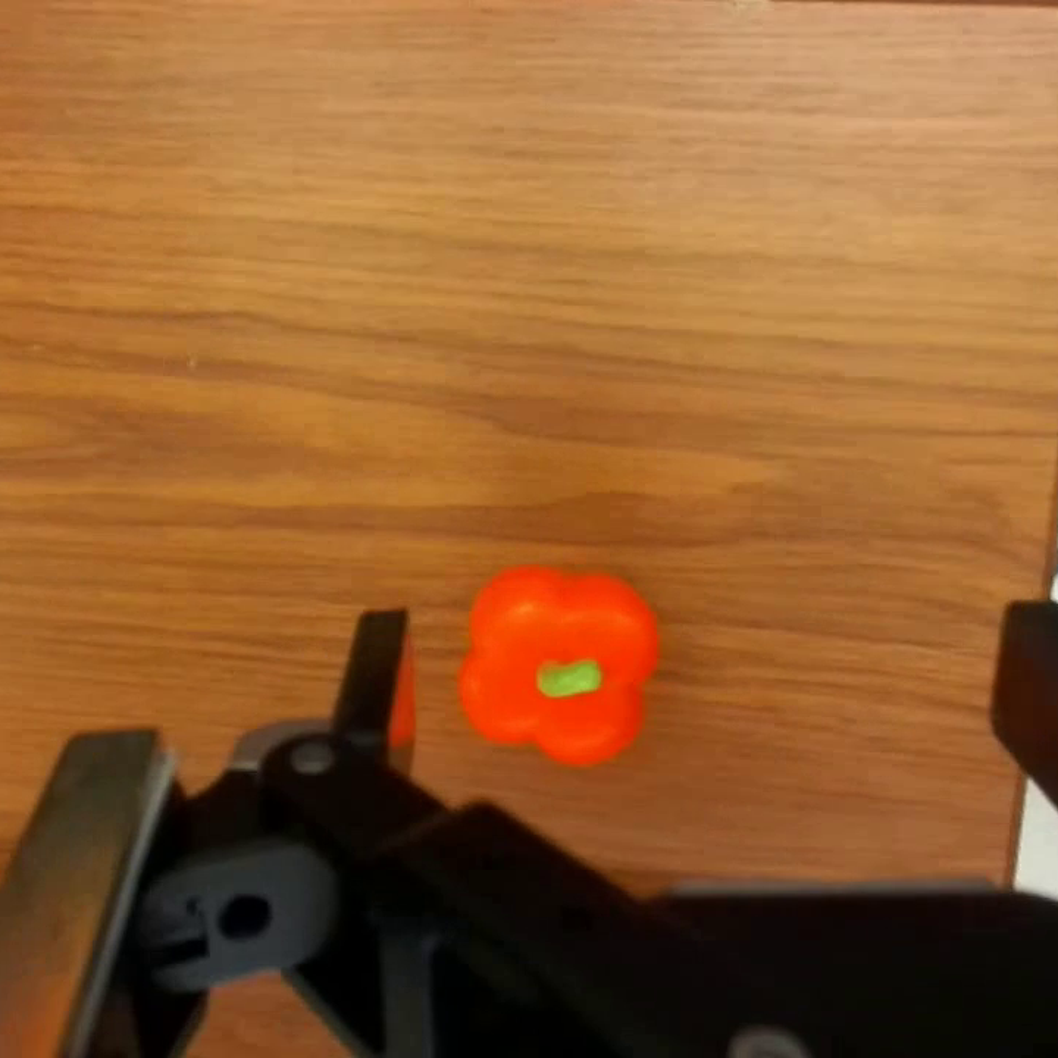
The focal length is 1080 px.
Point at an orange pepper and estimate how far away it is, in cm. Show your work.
Position in the image: (565, 629)
Edge pixels: (543, 752), (574, 577)
Size in pixels = sqrt((574 - 543)^2 + (752 - 577)^2) = 178 px
Real size: about 4.5 cm
Depth = focal length * real size / size in pixels = 1080 * 4.5 / 178 = 27.3 cm
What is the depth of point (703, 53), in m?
0.283
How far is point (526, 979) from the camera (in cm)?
8.0
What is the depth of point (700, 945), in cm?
7.9
